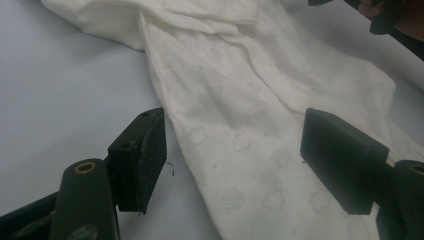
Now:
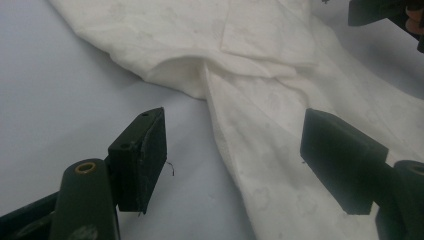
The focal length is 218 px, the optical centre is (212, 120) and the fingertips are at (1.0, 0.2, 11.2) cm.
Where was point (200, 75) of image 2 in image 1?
[138, 25]
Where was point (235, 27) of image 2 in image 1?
out of view
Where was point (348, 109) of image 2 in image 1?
[287, 62]
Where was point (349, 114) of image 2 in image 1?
[288, 67]
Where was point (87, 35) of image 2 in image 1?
out of view
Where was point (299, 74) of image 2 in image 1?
[240, 31]
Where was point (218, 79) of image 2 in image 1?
[156, 29]
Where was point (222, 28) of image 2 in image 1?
out of view
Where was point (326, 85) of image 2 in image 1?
[267, 42]
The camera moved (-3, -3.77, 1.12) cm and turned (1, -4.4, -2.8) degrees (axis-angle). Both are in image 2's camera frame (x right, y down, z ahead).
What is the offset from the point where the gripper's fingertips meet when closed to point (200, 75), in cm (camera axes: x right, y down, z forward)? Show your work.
Match in image 1: (138, 25)
Lens distortion: small
With the camera's turn undone = (138, 25) rotated by (-1, 4.4, 2.8) degrees = (161, 29)
Parallax in y = 29 − 75 = -46 px
Pixels from centre = 29 − 120 = -91 px
Depth = (focal length × move down − pixels from centre × move ahead) ÷ parallax = (218 × (-3.77) − (-91) × 1.12) ÷ (-46) = (-821.86 − (-101.92)) ÷ (-46) = -719.94 ÷ (-46) = 15.7 cm
Right of the camera = (x − centre x) × depth ÷ focal length = (200 − 212) × 15.7 ÷ 218 = -0.9 cm
Down from the camera = (y − centre y) × depth ÷ focal length = (75 − 120) × 15.7 ÷ 218 = -3.2 cm
From the fingertips = (right, down, depth) − fingertips = (-0.9, -3.2, 15.7) − (1.0, 0.2, 11.2) = (-1.9, -3.4, 4.5) cm
Would the fingertips close on that exact spot? no
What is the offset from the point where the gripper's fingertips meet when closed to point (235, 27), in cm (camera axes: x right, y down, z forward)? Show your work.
Match in image 1: out of view, so can't triangulate
Depth ≈ 19.3 cm
Right of the camera = (x − centre x) × depth ÷ focal length = (235 − 212) × 19.3 ÷ 218 = 2.0 cm
Down from the camera = (y − centre y) × depth ÷ focal length = (27 − 120) × 19.3 ÷ 218 = -8.2 cm
From the fingertips = (right, down, depth) − fingertips = (2.0, -8.2, 19.3) − (1.0, 0.2, 11.2) = (1.0, -8.4, 8.1) cm
Would the fingertips close on that exact spot? no
